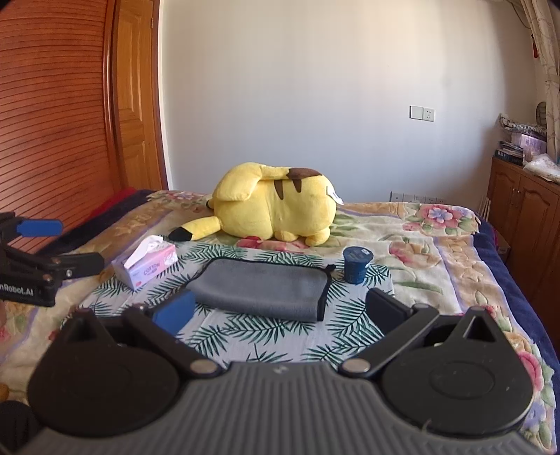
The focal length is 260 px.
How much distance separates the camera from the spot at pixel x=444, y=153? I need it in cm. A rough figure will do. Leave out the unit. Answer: 140
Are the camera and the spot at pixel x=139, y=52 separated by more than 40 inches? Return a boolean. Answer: true
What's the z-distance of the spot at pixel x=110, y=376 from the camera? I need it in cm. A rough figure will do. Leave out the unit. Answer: 4
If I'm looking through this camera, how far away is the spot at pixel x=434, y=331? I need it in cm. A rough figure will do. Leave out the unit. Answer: 7
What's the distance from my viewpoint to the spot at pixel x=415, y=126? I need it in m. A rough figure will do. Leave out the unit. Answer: 1.39
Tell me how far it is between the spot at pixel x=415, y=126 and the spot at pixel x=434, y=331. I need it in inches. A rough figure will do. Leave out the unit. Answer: 66
